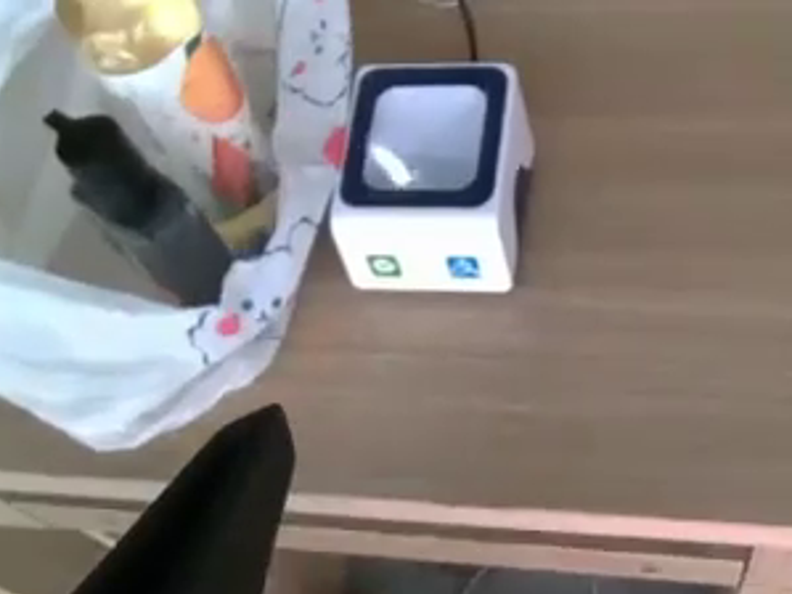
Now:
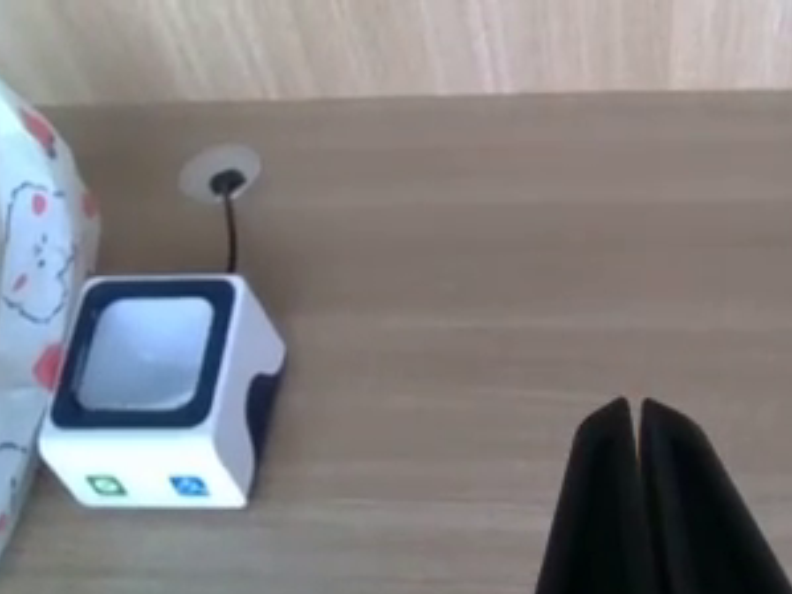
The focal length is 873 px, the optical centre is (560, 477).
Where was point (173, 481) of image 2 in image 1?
[449, 261]
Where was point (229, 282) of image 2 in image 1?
[500, 70]
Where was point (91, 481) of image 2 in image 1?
[370, 261]
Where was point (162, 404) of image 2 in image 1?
[445, 185]
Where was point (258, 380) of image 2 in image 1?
[520, 172]
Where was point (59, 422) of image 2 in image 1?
[349, 200]
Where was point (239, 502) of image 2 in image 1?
[506, 286]
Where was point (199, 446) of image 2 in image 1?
[484, 225]
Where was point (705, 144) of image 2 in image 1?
out of view
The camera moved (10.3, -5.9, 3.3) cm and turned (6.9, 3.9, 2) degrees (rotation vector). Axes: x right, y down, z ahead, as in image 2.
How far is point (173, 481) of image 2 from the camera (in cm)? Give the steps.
In image 1: (449, 261)
Lens distortion: small
Corrected for the turn = (449, 261) rotated by (-6.9, -3.9, -2) degrees = (385, 373)
Disparity in x = 385 − 173 = 212 px
Pixels from centre = 385 − 560 = -175 px
Depth = (focal length × move right − pixels from centre × move ahead) ÷ disparity = (873 × 10.3 − (-175) × 3.3) ÷ 212 = (8991.9 − (-577.5)) ÷ 212 = 9569.4 ÷ 212 = 45.1 cm
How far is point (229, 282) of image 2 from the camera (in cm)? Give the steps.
In image 1: (500, 70)
Lens distortion: small
Corrected for the turn = (500, 70) rotated by (-6.9, -3.9, -2) degrees = (432, 193)
Disparity in x = 432 − 229 = 203 px
Pixels from centre = 432 − 560 = -128 px
Depth = (focal length × move right − pixels from centre × move ahead) ÷ disparity = (873 × 10.3 − (-128) × 3.3) ÷ 203 = (8991.9 − (-422.4)) ÷ 203 = 9414.3 ÷ 203 = 46.4 cm
